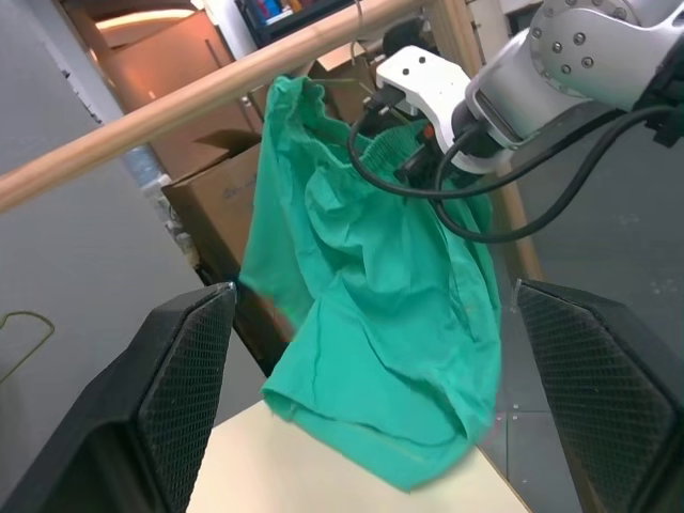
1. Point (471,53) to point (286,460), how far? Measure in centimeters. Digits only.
41.1
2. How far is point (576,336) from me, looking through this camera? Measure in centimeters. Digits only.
7.9
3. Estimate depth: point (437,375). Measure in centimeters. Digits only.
34.9
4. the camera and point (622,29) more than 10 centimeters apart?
yes
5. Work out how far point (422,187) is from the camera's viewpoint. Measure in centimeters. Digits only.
32.7
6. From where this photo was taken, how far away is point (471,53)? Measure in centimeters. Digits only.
39.1
